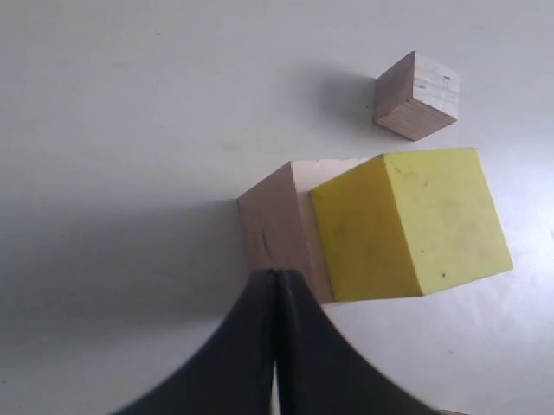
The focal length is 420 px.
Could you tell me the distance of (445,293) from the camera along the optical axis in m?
0.358

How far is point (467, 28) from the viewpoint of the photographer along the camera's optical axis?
1.596 ft

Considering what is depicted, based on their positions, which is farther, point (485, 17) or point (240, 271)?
point (485, 17)

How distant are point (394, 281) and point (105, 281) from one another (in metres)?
0.162

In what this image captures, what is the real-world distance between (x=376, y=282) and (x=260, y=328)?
0.116m

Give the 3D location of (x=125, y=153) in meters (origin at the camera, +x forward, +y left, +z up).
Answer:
(0.271, 0.095, 0.022)

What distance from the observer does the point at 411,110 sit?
1.151 ft

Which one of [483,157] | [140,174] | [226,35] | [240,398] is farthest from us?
[483,157]

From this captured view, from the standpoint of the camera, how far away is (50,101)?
260 millimetres

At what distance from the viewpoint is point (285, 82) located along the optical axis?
0.346m

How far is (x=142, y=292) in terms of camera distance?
0.828 ft

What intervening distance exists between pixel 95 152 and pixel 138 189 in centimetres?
3.4

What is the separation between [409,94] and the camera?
341 mm

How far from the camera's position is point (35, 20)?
0.270 meters

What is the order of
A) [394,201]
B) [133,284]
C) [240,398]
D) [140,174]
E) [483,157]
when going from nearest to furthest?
[240,398], [394,201], [133,284], [140,174], [483,157]

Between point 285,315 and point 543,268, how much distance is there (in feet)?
1.399

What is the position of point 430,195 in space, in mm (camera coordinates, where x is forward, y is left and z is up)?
(185, -67, -3)

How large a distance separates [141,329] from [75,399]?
45 millimetres

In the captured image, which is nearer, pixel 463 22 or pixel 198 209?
pixel 198 209

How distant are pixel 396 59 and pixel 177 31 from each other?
21.6cm

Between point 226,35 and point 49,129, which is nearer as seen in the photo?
point 49,129

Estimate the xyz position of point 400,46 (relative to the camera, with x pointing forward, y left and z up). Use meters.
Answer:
(0.425, -0.124, 0.141)

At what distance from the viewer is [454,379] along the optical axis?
1.104 ft
